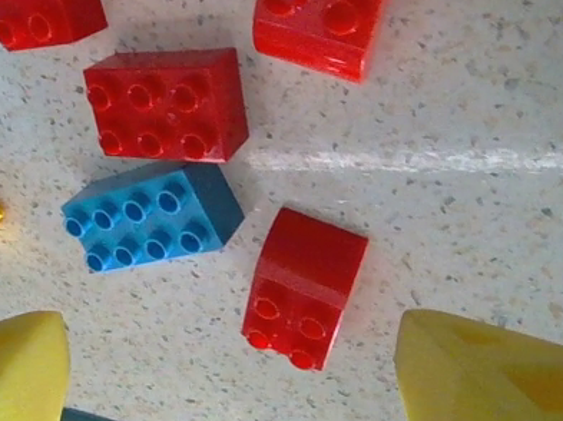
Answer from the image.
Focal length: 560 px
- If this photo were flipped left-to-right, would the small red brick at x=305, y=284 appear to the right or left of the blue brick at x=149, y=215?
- left
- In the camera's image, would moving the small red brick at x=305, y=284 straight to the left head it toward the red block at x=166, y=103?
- yes
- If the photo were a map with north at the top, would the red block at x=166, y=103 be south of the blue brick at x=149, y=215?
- no
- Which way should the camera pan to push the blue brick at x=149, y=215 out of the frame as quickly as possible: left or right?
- right
